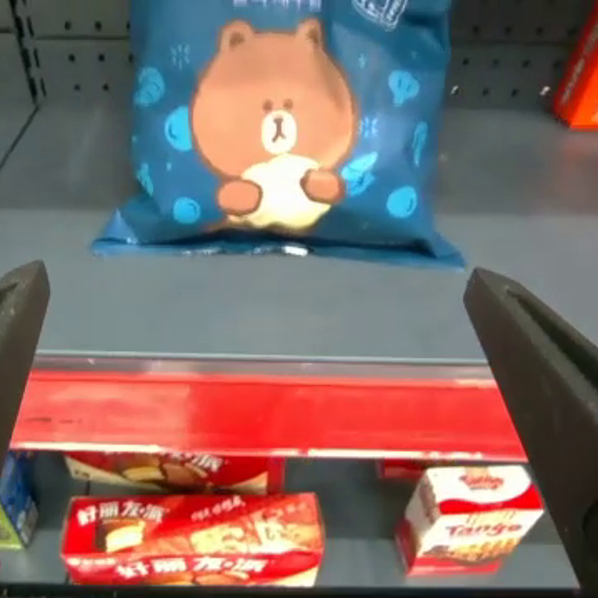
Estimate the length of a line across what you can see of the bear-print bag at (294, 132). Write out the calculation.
Physical size ≈ 16.7 cm
Edge pixels: (132, 132), (435, 132)
Size in the image = 435 - 132 = 303 px
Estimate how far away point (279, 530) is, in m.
0.51
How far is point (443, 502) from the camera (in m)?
0.51
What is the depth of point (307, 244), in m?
0.33
